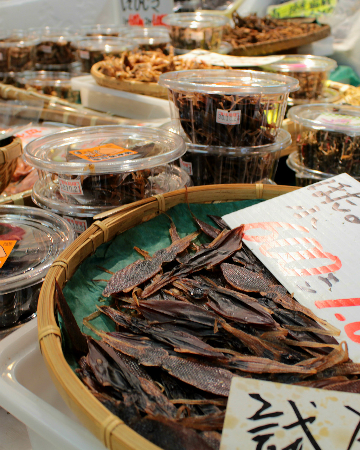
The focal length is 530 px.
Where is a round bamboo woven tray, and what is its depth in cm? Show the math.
Pixel: (281, 43)
Edges: (230, 54), (330, 32)
Span in the image = sqrt((330 - 230)**2 + (54 - 32)**2) = 102 px
True span ~ 15.2 cm
Distance = focal length * true span / span in the image = 530 * 15.2 / 102 = 79.0 cm
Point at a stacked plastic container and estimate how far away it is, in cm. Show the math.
Pixel: (103, 169)
Edges: (36, 183), (183, 153)
Span in the image = sqrt((183 - 36)**2 + (183 - 153)**2) = 150 px
True span ~ 12.5 cm
Distance = focal length * true span / span in the image = 530 * 12.5 / 150 = 44.2 cm
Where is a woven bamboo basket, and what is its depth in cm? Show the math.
Pixel: (128, 83)
Edges: (91, 73), (166, 94)
Span in the image = sqrt((166 - 91)**2 + (94 - 73)**2) = 78 px
True span ~ 9.6 cm
Distance = focal length * true span / span in the image = 530 * 9.6 / 78 = 65.2 cm
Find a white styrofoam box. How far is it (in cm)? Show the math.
Pixel: (120, 101)
Edges: (71, 86), (169, 115)
Span in the image = sqrt((169 - 71)**2 + (115 - 86)**2) = 102 px
True span ~ 12.9 cm
Distance = focal length * true span / span in the image = 530 * 12.9 / 102 = 67.0 cm
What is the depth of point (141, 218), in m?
0.43
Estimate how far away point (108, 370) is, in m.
0.34
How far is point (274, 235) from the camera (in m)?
0.41
